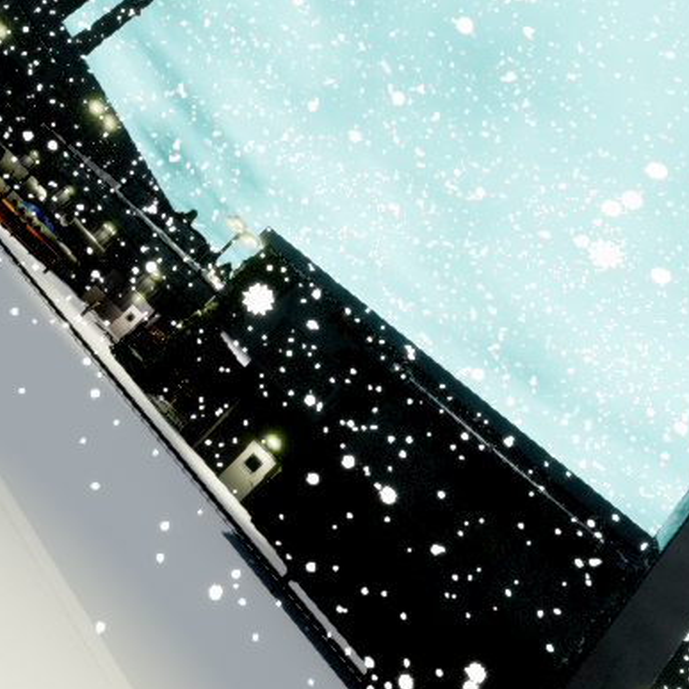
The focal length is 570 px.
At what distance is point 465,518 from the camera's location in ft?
86.7

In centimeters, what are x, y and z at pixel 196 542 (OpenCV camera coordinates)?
(-399, 504, 1544)

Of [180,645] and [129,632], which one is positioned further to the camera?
[180,645]

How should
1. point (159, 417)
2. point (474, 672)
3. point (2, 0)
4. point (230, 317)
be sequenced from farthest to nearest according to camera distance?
point (2, 0) → point (230, 317) → point (159, 417) → point (474, 672)

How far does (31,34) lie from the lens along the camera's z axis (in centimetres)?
4274

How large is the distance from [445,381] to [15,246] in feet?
78.8

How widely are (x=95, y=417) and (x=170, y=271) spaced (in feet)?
87.5

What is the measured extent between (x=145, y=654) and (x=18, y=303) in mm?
15260

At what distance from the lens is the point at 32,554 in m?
6.57

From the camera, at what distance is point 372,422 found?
27142 mm

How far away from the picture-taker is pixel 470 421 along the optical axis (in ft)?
90.4

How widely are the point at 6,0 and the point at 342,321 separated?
129 ft

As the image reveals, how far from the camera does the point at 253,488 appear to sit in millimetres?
26911

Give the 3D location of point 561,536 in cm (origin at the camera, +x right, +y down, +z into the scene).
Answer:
(790, 698, 2477)

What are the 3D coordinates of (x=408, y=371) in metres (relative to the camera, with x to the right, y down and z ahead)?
(2.62, 0.97, 26.86)

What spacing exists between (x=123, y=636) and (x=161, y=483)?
9.51 m

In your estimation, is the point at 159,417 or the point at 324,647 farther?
the point at 159,417

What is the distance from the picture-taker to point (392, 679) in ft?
60.7

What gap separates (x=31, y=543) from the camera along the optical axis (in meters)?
6.66

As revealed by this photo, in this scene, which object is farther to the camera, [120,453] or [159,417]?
[159,417]

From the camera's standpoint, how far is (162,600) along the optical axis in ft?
33.3

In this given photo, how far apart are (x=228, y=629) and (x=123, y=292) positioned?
35.2 meters

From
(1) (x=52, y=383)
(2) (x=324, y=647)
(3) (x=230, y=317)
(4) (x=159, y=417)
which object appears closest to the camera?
(1) (x=52, y=383)
